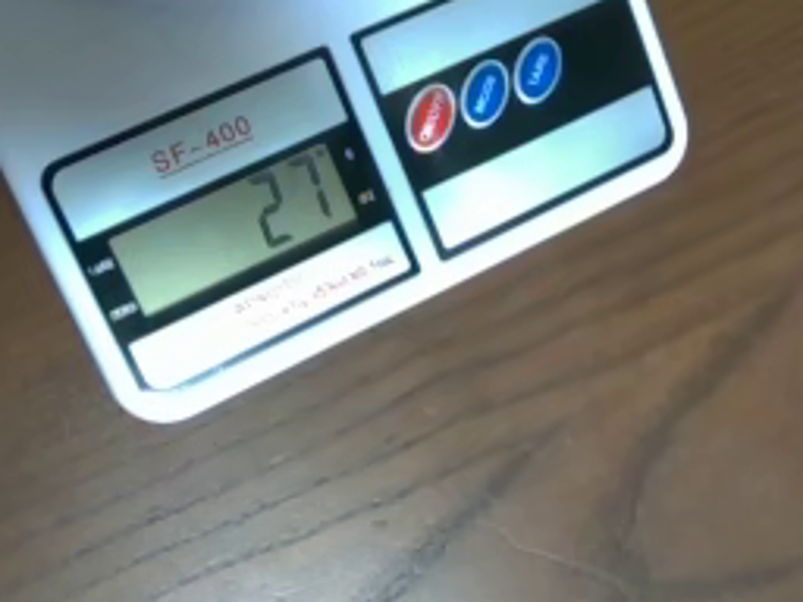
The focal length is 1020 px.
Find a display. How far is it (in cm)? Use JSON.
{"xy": [283, 208], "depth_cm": 22.5}
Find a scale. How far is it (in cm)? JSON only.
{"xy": [296, 139], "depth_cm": 22.3}
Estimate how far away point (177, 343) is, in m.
0.220
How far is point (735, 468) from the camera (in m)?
0.270
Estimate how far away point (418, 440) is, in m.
0.250
